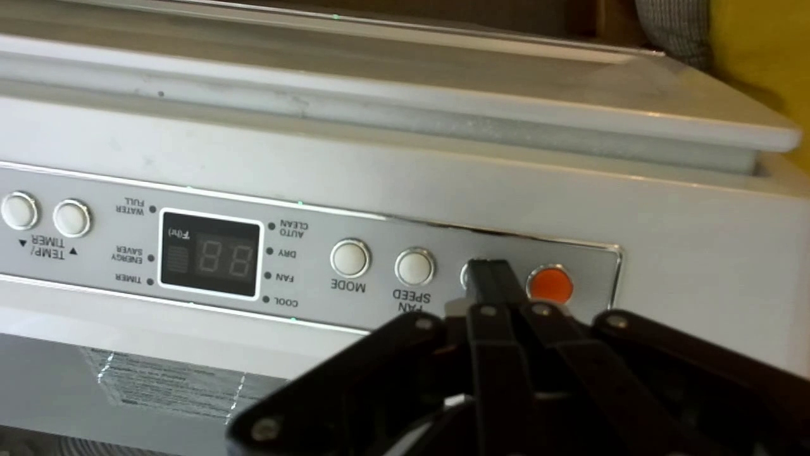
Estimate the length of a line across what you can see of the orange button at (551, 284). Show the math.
Actual span ≈ 1.7 cm
Endpoints: (527, 280), (572, 288)
Apparent span = sqrt((572 - 527)^2 + (288 - 280)^2) = 46 px
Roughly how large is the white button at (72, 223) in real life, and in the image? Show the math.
Actual span ≈ 1.5 cm
Endpoints: (72, 199), (72, 237)
Apparent span = 237 - 199 = 38 px
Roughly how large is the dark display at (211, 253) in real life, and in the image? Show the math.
Actual span ≈ 3.9 cm
Endpoints: (162, 247), (256, 260)
Apparent span = sqrt((256 - 162)^2 + (260 - 247)^2) = 95 px
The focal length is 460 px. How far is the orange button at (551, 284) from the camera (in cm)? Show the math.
Depth = focal length * actual span / apparent span = 460 * 1.7 / 46 = 17.0 cm
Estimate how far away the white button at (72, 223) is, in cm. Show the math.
Depth = focal length * actual span / apparent span = 460 * 1.5 / 38 = 18.2 cm
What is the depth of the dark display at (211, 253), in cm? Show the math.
Depth = focal length * actual span / apparent span = 460 * 3.9 / 95 = 18.9 cm
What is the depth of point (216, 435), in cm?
26.5
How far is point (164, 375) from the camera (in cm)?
23.6
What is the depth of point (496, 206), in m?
0.177
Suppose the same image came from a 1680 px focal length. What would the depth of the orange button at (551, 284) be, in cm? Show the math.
Depth = focal length * actual span / apparent span = 1680 * 1.7 / 46 = 62.1 cm
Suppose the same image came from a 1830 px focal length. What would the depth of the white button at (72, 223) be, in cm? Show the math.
Depth = focal length * actual span / apparent span = 1830 * 1.5 / 38 = 72.2 cm
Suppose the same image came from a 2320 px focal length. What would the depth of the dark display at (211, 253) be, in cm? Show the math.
Depth = focal length * actual span / apparent span = 2320 * 3.9 / 95 = 95.2 cm
